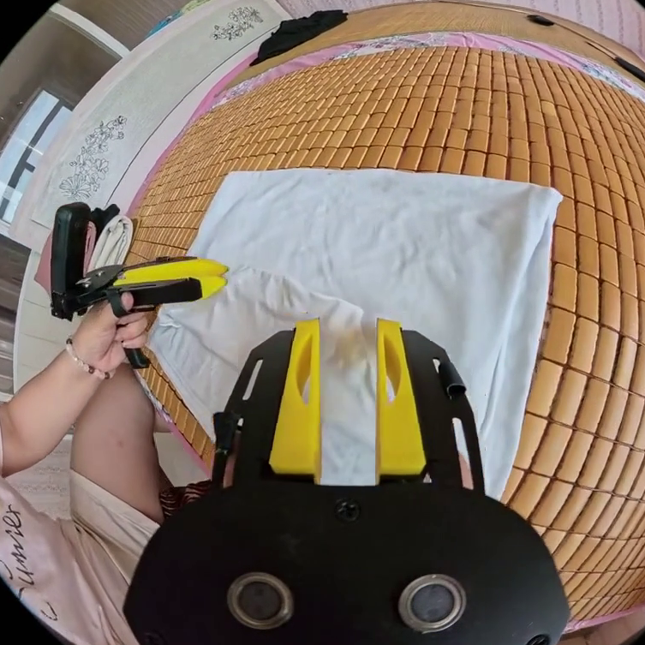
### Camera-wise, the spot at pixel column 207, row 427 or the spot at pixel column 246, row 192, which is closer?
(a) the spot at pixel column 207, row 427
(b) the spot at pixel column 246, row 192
(a)

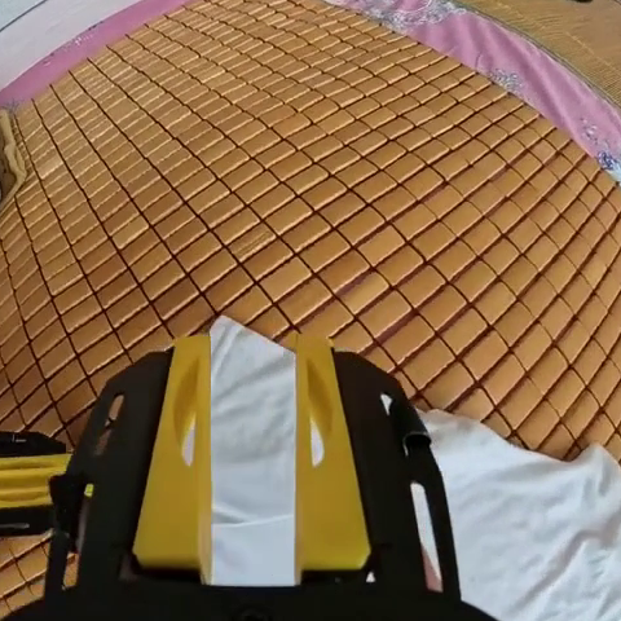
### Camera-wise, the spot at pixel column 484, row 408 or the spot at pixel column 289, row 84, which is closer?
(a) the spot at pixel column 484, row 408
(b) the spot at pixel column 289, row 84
(a)

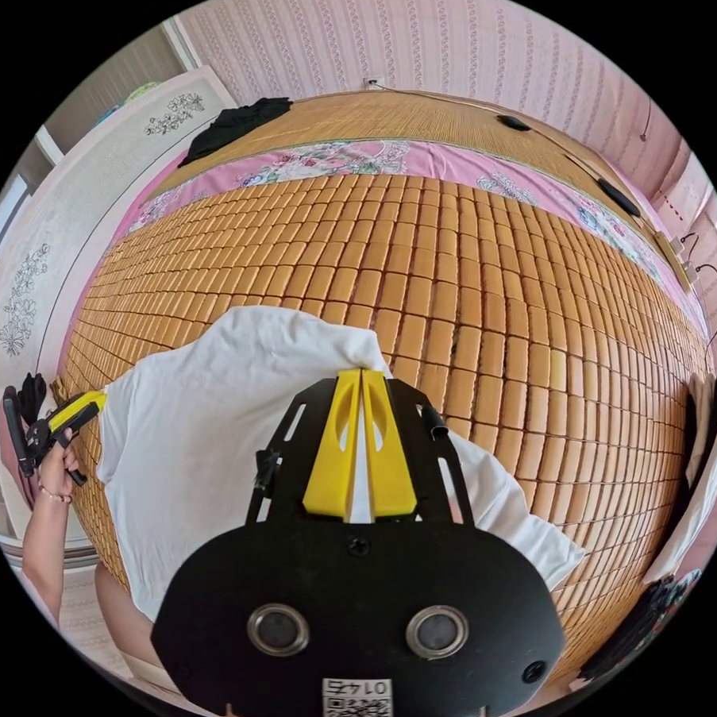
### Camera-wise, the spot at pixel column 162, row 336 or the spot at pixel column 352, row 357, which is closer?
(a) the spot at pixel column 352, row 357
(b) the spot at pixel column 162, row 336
(a)

